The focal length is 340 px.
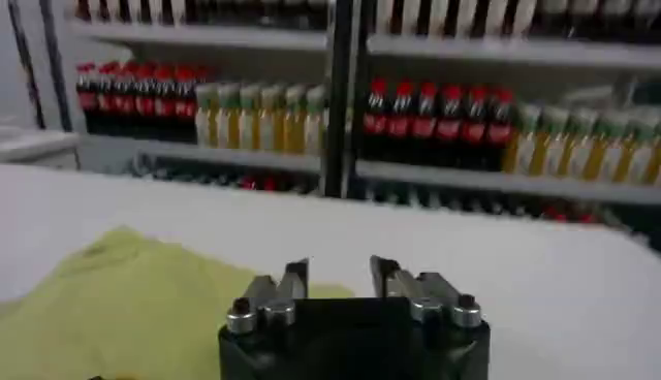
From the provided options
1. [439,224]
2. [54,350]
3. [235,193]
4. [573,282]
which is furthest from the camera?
[235,193]

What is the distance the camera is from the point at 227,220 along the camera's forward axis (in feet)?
1.27

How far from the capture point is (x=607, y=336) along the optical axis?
24.4 cm

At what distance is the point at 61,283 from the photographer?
28.5cm

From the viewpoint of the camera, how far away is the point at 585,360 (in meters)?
0.23

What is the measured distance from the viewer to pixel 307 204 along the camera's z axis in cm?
42.4

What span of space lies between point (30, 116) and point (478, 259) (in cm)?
112.4

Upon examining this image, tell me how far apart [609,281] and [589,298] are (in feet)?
0.13

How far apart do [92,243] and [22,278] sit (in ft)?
0.20

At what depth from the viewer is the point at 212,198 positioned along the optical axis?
43.7 centimetres

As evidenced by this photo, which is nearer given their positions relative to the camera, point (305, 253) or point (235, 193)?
point (305, 253)

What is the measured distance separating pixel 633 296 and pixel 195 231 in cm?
40.8

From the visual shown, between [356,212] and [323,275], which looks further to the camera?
[356,212]

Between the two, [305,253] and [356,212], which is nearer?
[305,253]

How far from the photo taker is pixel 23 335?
0.777 ft

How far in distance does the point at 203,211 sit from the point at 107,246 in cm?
10.3

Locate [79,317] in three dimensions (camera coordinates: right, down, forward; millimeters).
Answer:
(-191, 90, 253)

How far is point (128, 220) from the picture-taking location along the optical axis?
38.5cm

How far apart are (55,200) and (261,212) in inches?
10.46

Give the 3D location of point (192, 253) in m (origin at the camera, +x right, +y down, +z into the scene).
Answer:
(-0.136, 0.054, 0.327)

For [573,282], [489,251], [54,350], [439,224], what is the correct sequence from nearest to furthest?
[54,350] < [573,282] < [489,251] < [439,224]

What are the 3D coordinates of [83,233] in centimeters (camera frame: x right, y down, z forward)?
(-26.5, 3.9, 35.6)

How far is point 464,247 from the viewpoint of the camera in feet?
1.13
